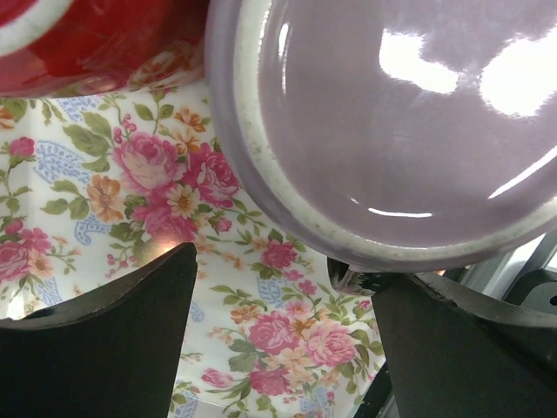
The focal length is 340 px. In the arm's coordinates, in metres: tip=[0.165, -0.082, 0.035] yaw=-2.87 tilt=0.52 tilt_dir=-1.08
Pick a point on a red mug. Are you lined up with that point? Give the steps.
Red mug: pixel (63, 47)
Spot straight below the gripper: (284, 232)
Error right in the image: about -0.029 m
Error up in the image: about 0.077 m
Image right, in the arm's axes = (cos(yaw), sin(yaw)) = (cos(-2.87), sin(-2.87)) = (-0.963, -0.268)
Image up, in the arm's axes = (-sin(yaw), cos(yaw)) = (0.268, -0.963)
Move = error right * image right + error up * image up = -0.029 * (-0.963, -0.268) + 0.077 * (0.268, -0.963) = (0.049, -0.066) m
Target = tip + move = (0.165, -0.082) + (0.049, -0.066) = (0.214, -0.148) m
Length of the move = sqrt(0.049^2 + (-0.066)^2) = 0.082 m
Lined up (within 0.02 m)? 0.082 >= 0.02, so no
